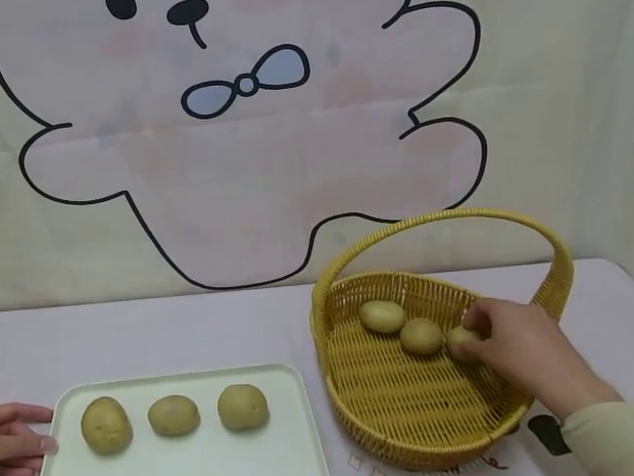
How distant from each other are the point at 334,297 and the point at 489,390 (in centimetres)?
21.0

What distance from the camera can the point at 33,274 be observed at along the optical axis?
64.5 cm

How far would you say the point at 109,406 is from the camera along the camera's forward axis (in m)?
0.519

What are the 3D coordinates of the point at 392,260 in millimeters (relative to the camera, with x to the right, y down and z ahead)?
(112, 36, 773)

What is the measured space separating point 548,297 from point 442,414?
18.6 centimetres

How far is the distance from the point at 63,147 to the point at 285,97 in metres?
0.291

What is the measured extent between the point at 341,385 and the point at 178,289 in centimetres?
28.4

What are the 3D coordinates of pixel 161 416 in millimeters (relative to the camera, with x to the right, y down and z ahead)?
(-174, 221, 527)

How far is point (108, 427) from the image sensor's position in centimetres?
50.5

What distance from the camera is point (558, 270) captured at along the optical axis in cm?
52.9

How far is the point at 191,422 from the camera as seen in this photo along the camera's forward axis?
54.1cm

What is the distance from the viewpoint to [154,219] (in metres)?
0.640

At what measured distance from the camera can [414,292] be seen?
68.6 centimetres

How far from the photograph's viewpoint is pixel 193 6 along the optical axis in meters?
0.490

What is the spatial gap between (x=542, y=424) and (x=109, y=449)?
449 mm

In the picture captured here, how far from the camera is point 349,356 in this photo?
64.9cm

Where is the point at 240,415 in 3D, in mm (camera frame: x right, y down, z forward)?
(-87, 220, 545)

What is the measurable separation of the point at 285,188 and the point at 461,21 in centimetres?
30.1
